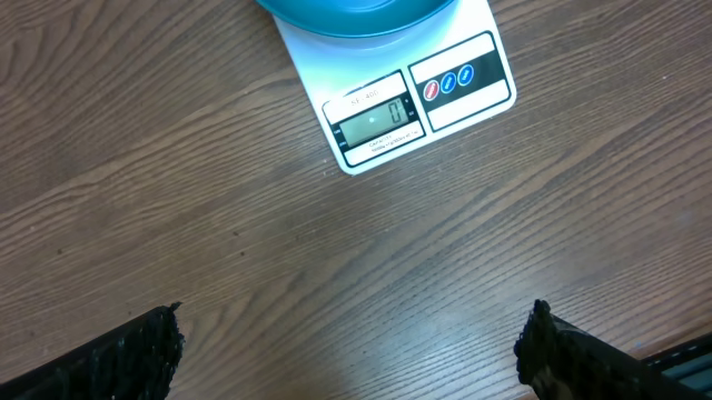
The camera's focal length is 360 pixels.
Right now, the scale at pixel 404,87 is 8.9 inches from the gripper tips.
